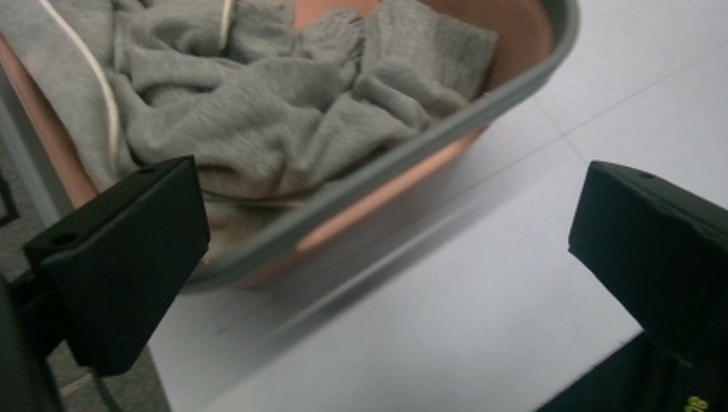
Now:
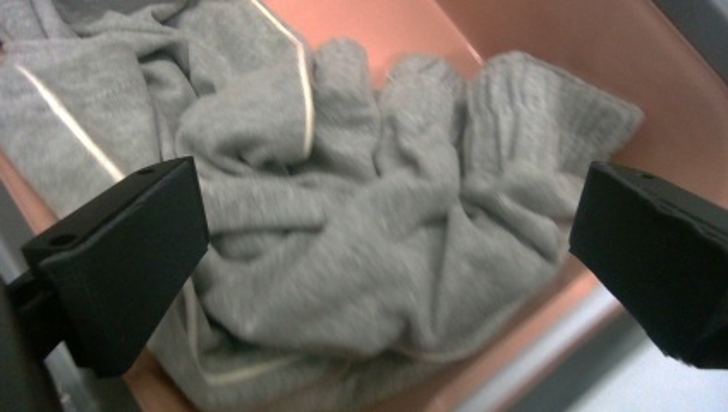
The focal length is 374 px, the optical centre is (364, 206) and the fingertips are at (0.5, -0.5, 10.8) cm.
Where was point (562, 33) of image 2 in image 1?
out of view
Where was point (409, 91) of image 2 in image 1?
[320, 23]
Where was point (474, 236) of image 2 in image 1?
[348, 101]
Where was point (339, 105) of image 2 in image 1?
[255, 16]
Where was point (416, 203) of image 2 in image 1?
[302, 73]
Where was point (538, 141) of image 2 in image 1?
[411, 50]
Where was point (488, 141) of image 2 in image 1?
[373, 50]
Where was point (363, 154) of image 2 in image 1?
[272, 52]
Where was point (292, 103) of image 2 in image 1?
[214, 2]
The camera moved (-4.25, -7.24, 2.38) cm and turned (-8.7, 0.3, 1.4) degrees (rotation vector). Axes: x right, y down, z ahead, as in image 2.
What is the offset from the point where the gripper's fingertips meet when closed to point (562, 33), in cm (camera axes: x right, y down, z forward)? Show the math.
In image 1: out of view, so can't triangulate
Estimated depth: about 14.7 cm
Right of the camera: about 7.9 cm
Down from the camera: about -6.9 cm
From the fingertips = (right, down, depth) - fingertips = (7.9, -6.9, 14.7) - (0.5, -0.5, 10.8) = (7.4, -6.4, 3.9) cm
Between the fingers? no
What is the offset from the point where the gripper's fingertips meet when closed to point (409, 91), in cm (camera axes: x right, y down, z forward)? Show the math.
In image 1: (320, 23)
Lens distortion: small
Without the rotation = (320, 23) rotated by (8.7, -0.3, -1.4) degrees = (308, -53)
Disparity in y = -53 - 91 = -144 px
Pixels from centre = -53 - 206 = -259 px
Depth = (focal length * move down - pixels from centre * move ahead) / disparity = (374 * (-7.24) - (-259) * 2.38) / (-144) = (-2707.76 - (-616.42)) / (-144) = -2091.34 / (-144) = 14.5 cm
Right of the camera = (x - centre x) * depth / focal length = (409 - 364) * 14.5 / 374 = 1.7 cm
Down from the camera = (y - centre y) * depth / focal length = (91 - 206) * 14.5 / 374 = -4.5 cm
From the fingertips = (right, down, depth) - fingertips = (1.7, -4.5, 14.5) - (0.5, -0.5, 10.8) = (1.2, -4.0, 3.7) cm
Between the fingers? no
